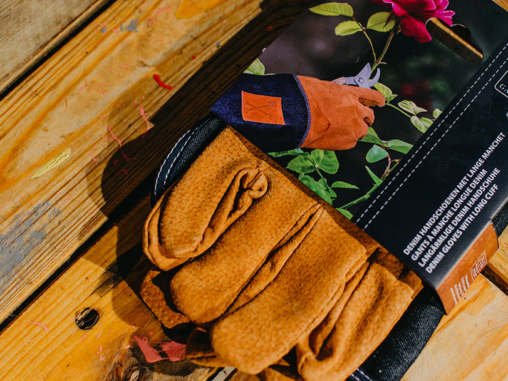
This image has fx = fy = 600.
Operator: I need the actual distance from the spot at (x=215, y=41) to the gardening glove at (x=269, y=274), not the on-screen one. [inches] Leave out the unit.
Robot: 5.7
Operator: Say the depth of the gardening glove at (x=269, y=274). [inches] Leave out the unit.
Robot: 10.8
Operator: If you measured straight from the glove finger at (x=292, y=297) to the black packaging card at (x=410, y=108) with a ruler, what would you get (inches)? Leave out the unit.
Robot: 4.1
Operator: whether the spot at (x=215, y=41) is farther from the viewer than the glove finger at (x=292, y=297)
Robot: Yep.
Operator: Camera distance of the black packaging card at (x=410, y=108) (inches)? Leave out the unit.
Robot: 11.4
Operator: The spot at (x=337, y=356) and the spot at (x=69, y=285): which of them is farther from the lens?
Robot: spot at (x=69, y=285)
